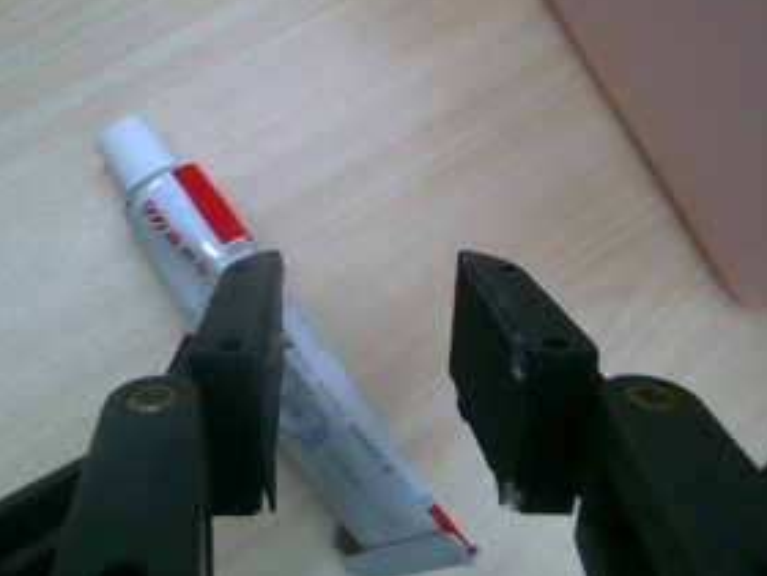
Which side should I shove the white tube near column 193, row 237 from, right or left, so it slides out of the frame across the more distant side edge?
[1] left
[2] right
1
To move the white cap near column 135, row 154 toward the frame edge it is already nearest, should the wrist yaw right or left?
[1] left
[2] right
2
